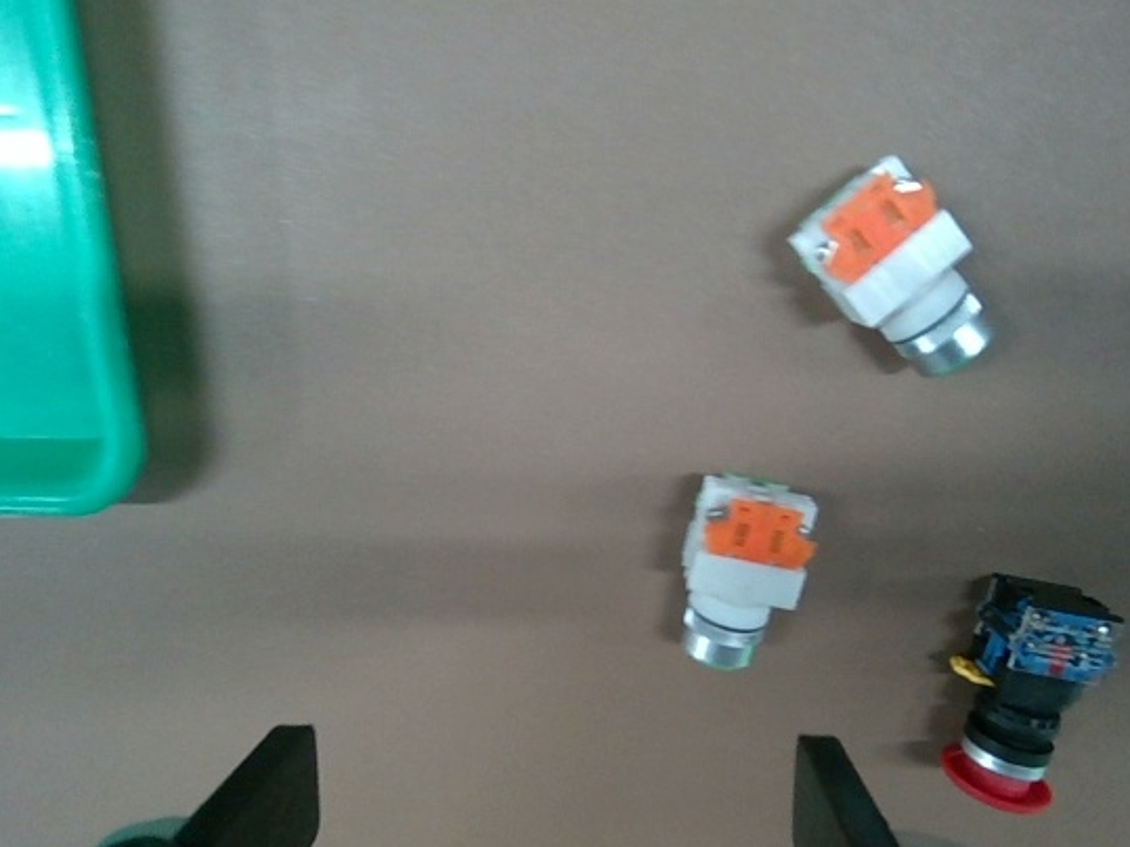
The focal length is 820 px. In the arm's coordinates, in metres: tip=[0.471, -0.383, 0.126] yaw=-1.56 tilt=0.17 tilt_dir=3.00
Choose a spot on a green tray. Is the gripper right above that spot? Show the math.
Green tray: pixel (36, 407)
Going straight down, the gripper lands at: (589, 552)
Offset right in the image: about -0.191 m
Offset up in the image: about 0.057 m
Image right, in the arm's axes = (cos(yaw), sin(yaw)) = (cos(-1.56), sin(-1.56)) = (0.011, -1.000)
Image up, in the arm's axes = (-sin(yaw), cos(yaw)) = (1.000, 0.011)
Move = offset right * image right + offset up * image up = -0.191 * (0.011, -1.000) + 0.057 * (1.000, 0.011) = (0.055, 0.192) m
Goal = tip + move = (0.471, -0.383) + (0.055, 0.192) = (0.526, -0.191) m
Length of the move = sqrt(0.055^2 + 0.192^2) = 0.200 m
Lined up (within 0.02 m)? 0.200 >= 0.02, so no
